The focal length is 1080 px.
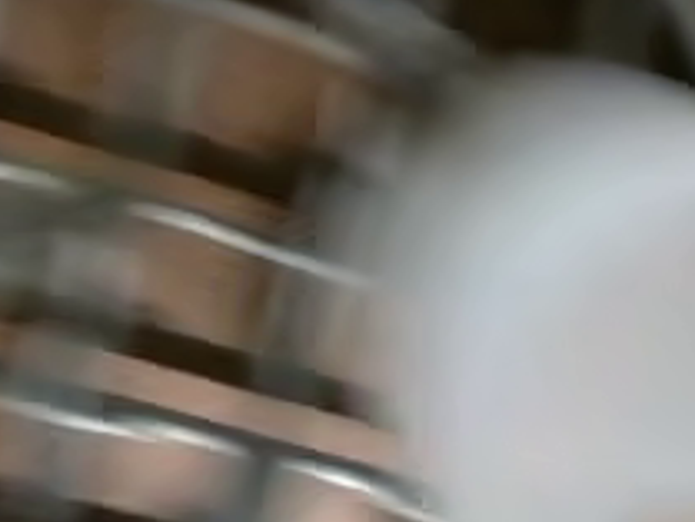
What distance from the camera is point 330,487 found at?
20.9 cm

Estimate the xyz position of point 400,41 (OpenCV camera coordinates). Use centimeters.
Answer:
(1.0, -4.0, 19.6)

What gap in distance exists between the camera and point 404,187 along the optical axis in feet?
0.648

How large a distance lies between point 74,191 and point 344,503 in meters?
0.078

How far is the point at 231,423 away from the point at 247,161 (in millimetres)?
50

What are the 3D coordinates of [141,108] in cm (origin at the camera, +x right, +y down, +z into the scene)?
(-3.7, -2.8, 20.0)

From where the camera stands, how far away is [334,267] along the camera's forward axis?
202 mm

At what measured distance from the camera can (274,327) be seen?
0.205 metres

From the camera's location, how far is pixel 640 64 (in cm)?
19.6

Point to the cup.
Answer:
[673,377]

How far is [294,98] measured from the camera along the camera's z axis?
199mm

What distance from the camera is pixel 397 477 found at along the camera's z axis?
8.16 inches

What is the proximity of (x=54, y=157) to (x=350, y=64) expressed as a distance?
5.7 centimetres

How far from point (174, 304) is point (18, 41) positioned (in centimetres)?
5.5

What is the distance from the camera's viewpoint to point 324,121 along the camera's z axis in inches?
7.85
